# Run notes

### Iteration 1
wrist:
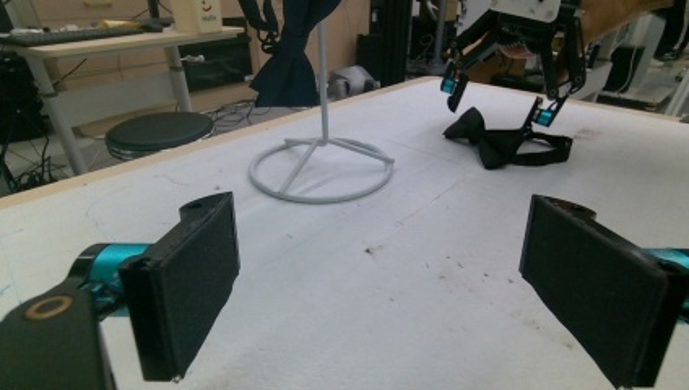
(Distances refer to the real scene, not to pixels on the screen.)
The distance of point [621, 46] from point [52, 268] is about 348.3 centimeters.
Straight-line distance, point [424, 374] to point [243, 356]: 8.6 centimeters.

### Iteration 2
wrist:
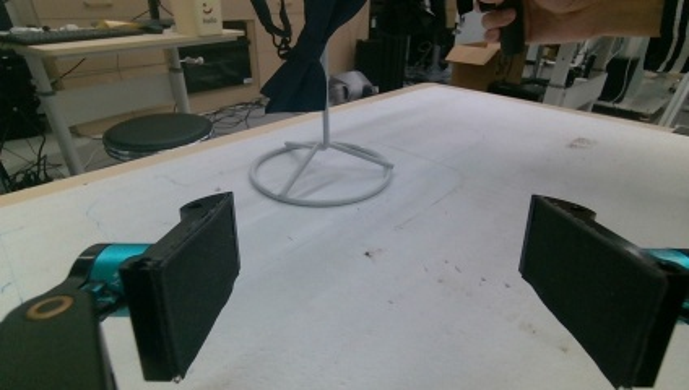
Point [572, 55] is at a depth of 177.9 centimeters.
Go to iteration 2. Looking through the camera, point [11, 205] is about 28.5 centimeters away.
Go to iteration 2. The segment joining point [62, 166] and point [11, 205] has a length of 173.7 centimeters.
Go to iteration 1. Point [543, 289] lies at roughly 9.0 centimeters from the camera.
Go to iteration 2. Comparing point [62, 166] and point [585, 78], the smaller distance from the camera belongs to point [62, 166].
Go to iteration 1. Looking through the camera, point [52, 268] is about 22.1 centimeters away.
